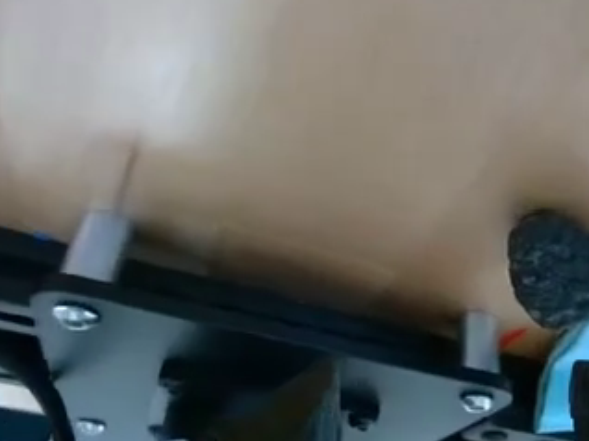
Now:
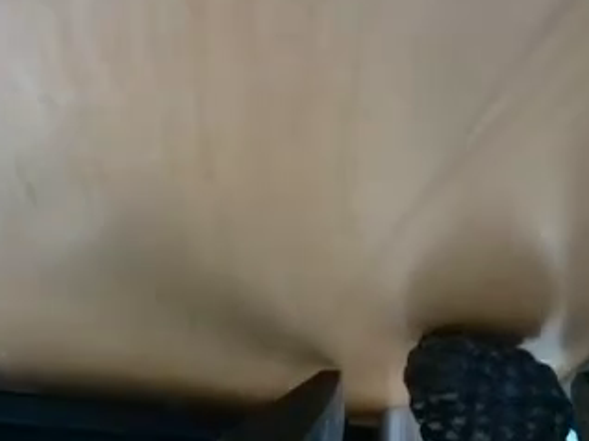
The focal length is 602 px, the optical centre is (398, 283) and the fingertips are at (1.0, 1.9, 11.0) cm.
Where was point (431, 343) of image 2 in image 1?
[527, 222]
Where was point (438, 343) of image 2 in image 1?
[531, 222]
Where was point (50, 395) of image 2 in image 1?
[219, 278]
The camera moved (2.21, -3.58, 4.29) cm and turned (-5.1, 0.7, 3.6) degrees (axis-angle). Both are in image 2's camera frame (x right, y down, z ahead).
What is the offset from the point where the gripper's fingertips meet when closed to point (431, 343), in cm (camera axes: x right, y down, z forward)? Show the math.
In image 1: (527, 222)
Lens distortion: small
Without the rotation = (527, 222) rotated by (5.1, -0.7, -3.6) degrees = (515, 160)
Disparity in y = 160 - 343 = -183 px
Pixels from centre = 160 - 283 = -123 px
Depth = (focal length * move down - pixels from centre * move ahead) / disparity = (602 * (-3.58) - (-123) * 4.29) / (-183) = (-2155.16 - (-527.67)) / (-183) = -1627.49 / (-183) = 8.9 cm
Right of the camera = (x - centre x) * depth / focal length = (431 - 398) * 8.9 / 602 = 0.5 cm
Down from the camera = (y - centre y) * depth / focal length = (343 - 283) * 8.9 / 602 = 0.9 cm
Offset = (right, down, depth) - fingertips = (0.5, 0.9, 8.9) - (1.0, 1.9, 11.0) = (-0.5, -1.0, -2.1) cm
Between the fingers? maybe
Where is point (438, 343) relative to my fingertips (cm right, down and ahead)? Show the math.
In image 1: (531, 222)
Lens distortion: small
Without the rotation = (531, 222) rotated by (5.1, -0.7, -3.6) degrees = (519, 159)
Disparity in y = 159 - 343 = -184 px
Pixels from centre = 159 - 283 = -124 px
Depth = (focal length * move down - pixels from centre * move ahead) / disparity = (602 * (-3.58) - (-124) * 4.29) / (-184) = (-2155.16 - (-531.96)) / (-184) = -1623.2 / (-184) = 8.8 cm
Right of the camera = (x - centre x) * depth / focal length = (438 - 398) * 8.8 / 602 = 0.6 cm
Down from the camera = (y - centre y) * depth / focal length = (343 - 283) * 8.8 / 602 = 0.9 cm
Offset = (right, down, depth) - fingertips = (0.6, 0.9, 8.8) - (1.0, 1.9, 11.0) = (-0.4, -1.0, -2.2) cm
Between the fingers? maybe
